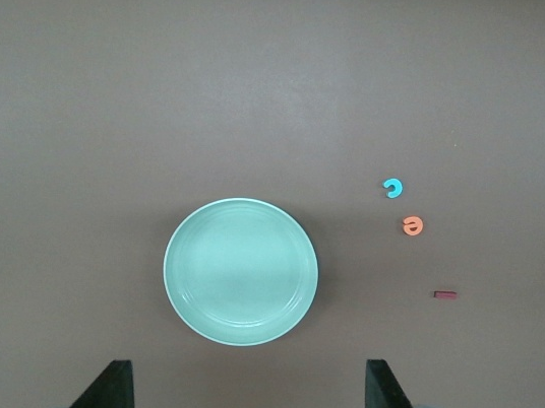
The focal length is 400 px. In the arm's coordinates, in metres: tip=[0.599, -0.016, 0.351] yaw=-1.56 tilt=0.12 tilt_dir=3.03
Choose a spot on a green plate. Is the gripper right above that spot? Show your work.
Green plate: at (239, 258)
Spot straight below the gripper: (271, 214)
Gap right in the image ≈ -0.043 m
Gap up in the image ≈ -0.062 m
Image right, in the arm's axes = (cos(yaw), sin(yaw)) = (cos(-1.56), sin(-1.56)) = (0.011, -1.000)
Image up, in the arm's axes = (-sin(yaw), cos(yaw)) = (1.000, 0.011)
Move = gap right × image right + gap up × image up = -0.043 × (0.011, -1.000) + (-0.062) × (1.000, 0.011) = (-0.062, 0.042) m
Target = tip + move = (0.599, -0.016) + (-0.062, 0.042) = (0.537, 0.026) m
Distance to move = √((-0.062)² + 0.042²) = 0.075 m
Lined up (within 0.02 m)? 0.075 ≥ 0.02, so no
